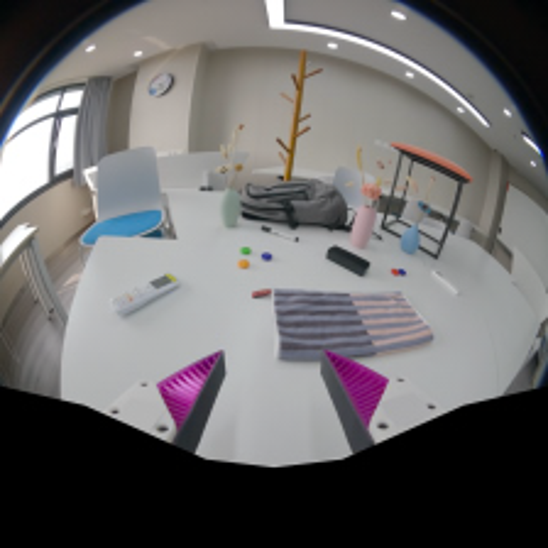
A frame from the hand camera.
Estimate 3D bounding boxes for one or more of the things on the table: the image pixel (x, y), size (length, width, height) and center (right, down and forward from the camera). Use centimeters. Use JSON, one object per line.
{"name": "striped cloth", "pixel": [309, 324], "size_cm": [35.4, 17.2, 2.0], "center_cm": [17.5, 9.7, 41.0]}

